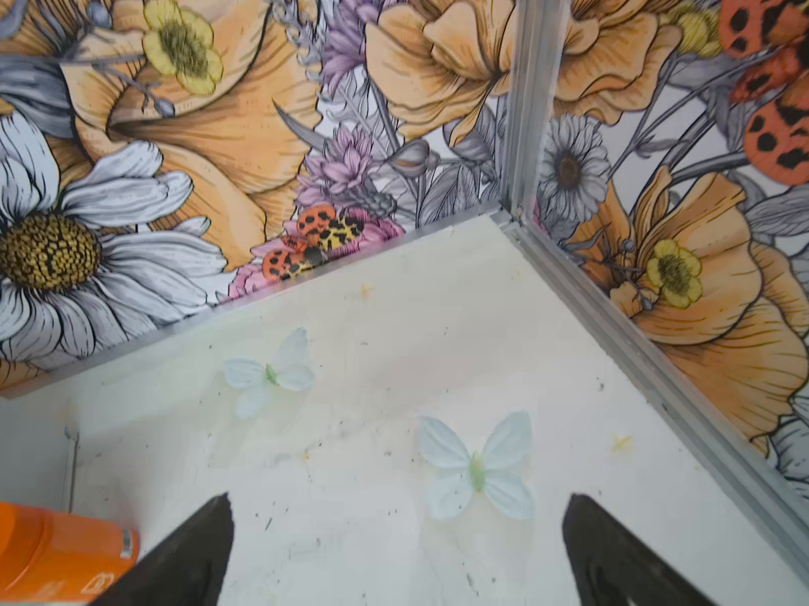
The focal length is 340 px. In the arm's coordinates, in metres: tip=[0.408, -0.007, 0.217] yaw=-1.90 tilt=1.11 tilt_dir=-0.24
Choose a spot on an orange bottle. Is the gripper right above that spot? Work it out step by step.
Orange bottle: pixel (18, 554)
Going straight down, the gripper lands at: (439, 563)
Error right in the picture ≈ -0.260 m
Error up in the picture ≈ 0.002 m
Picture right, in the arm's axes = (cos(yaw), sin(yaw)) = (cos(-1.90), sin(-1.90)) = (-0.323, -0.946)
Picture up, in the arm's axes = (-sin(yaw), cos(yaw)) = (0.946, -0.323)
Move = error right × picture right + error up × picture up = -0.260 × (-0.323, -0.946) + 0.002 × (0.946, -0.323) = (0.086, 0.245) m
New position = tip + move = (0.408, -0.007) + (0.086, 0.245) = (0.494, 0.238) m
Distance to move = √(0.086² + 0.245²) = 0.260 m
Lined up (within 0.02 m)? 0.260 ≥ 0.02, so no
